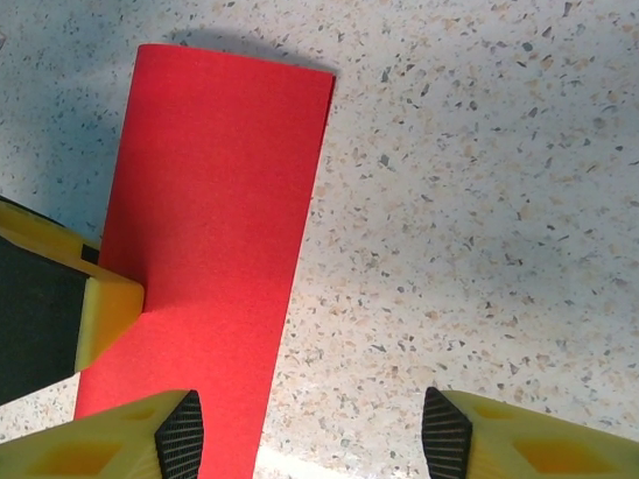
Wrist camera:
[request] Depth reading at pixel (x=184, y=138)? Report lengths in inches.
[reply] roughly 7.6 inches
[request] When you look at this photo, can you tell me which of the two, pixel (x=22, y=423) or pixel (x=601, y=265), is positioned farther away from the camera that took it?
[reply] pixel (x=22, y=423)
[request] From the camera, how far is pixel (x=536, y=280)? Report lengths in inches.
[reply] roughly 5.8 inches
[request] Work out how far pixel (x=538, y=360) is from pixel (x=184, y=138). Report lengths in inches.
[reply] roughly 6.2 inches
